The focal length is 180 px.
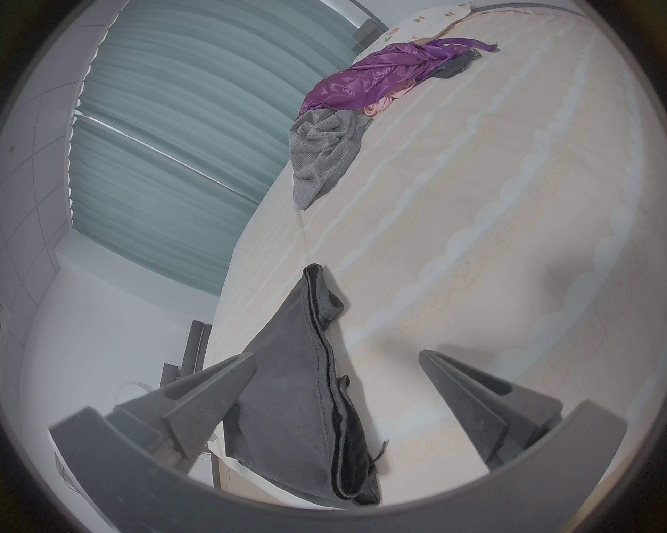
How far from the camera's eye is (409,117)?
0.211 meters

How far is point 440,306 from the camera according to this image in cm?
10.6

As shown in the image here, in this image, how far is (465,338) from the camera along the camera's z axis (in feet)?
0.283

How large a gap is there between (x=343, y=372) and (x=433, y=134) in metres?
0.266

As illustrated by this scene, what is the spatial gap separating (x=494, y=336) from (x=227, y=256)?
232.1 cm

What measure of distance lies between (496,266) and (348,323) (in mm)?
125

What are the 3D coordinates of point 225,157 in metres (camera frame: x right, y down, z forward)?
(-0.895, -0.916, 1.220)

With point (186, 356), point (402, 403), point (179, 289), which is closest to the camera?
point (402, 403)

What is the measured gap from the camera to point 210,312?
2.163 metres

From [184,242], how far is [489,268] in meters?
2.408

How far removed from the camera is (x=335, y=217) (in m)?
0.256

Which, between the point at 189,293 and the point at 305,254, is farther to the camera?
the point at 189,293

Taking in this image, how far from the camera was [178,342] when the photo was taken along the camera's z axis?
179.4 centimetres

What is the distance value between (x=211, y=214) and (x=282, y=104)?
1.210m

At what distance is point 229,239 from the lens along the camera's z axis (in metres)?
1.798

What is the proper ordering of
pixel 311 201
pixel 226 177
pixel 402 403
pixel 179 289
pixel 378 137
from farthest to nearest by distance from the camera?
pixel 179 289, pixel 226 177, pixel 311 201, pixel 378 137, pixel 402 403

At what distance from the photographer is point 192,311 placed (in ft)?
6.493

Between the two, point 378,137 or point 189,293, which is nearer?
point 378,137

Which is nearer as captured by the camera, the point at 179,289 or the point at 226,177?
the point at 226,177

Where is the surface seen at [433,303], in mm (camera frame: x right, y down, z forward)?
(67, 24, 111)

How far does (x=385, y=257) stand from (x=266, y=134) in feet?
5.148

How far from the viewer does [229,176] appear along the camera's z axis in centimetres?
134.3

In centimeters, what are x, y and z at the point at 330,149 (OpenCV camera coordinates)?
(-0.4, -20.5, 28.0)
